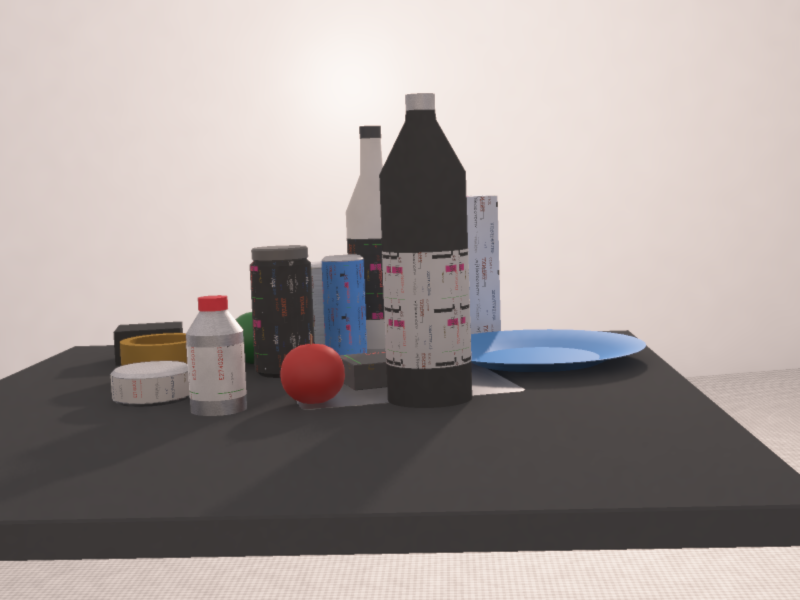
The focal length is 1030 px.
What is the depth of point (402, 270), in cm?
102.0
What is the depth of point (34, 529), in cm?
72.2
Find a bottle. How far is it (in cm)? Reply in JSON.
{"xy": [216, 360], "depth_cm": 102.6}
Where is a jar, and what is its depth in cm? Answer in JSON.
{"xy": [280, 304], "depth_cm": 120.3}
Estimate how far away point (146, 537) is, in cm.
71.8
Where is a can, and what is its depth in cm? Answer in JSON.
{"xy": [150, 383], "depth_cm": 108.1}
